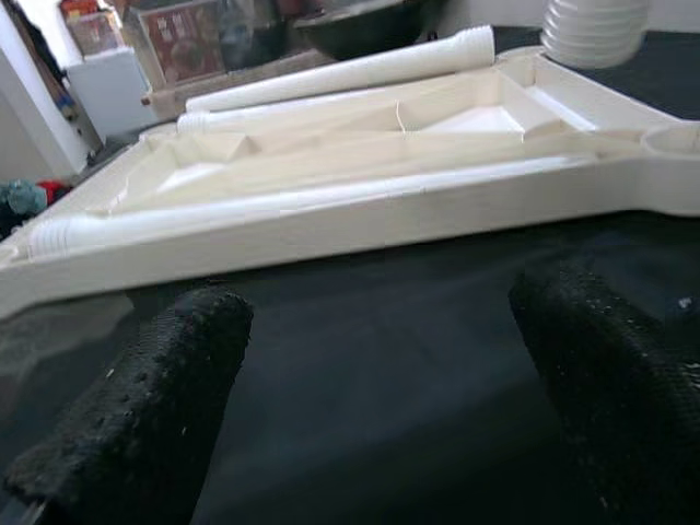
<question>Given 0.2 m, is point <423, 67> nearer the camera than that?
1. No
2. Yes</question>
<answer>1. No</answer>
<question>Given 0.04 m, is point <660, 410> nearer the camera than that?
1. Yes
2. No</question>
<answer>2. No</answer>
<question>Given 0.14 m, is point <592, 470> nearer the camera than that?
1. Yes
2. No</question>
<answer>1. Yes</answer>
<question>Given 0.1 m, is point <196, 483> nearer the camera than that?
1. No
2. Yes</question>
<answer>2. Yes</answer>
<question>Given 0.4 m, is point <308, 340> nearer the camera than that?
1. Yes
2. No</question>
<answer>1. Yes</answer>
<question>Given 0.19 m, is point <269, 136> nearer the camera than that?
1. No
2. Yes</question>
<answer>1. No</answer>
